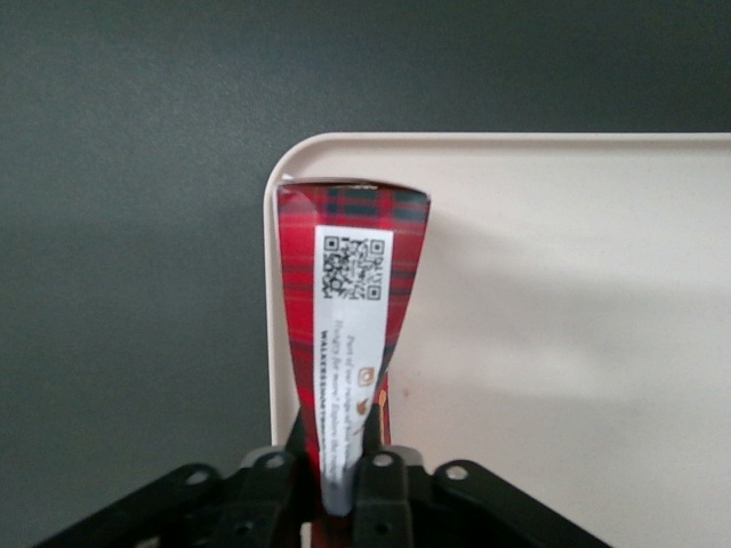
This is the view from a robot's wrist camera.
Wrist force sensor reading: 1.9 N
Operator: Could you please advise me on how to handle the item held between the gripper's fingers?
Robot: Please grip it gently so that its sides aren't crushed.
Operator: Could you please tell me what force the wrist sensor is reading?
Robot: The wrist force sensor is reading 1.9 N.
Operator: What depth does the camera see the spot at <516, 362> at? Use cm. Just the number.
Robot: 22.5
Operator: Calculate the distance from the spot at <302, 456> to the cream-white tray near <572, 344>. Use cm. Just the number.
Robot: 15.8
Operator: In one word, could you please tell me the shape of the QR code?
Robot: Square
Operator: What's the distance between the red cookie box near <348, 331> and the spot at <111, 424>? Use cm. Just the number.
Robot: 20.2
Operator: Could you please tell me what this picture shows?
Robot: A black gripper is holding a red tartan box with a white label over a pale tray on a dark grey surface.
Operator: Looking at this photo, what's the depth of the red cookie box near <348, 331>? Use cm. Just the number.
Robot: 10.9
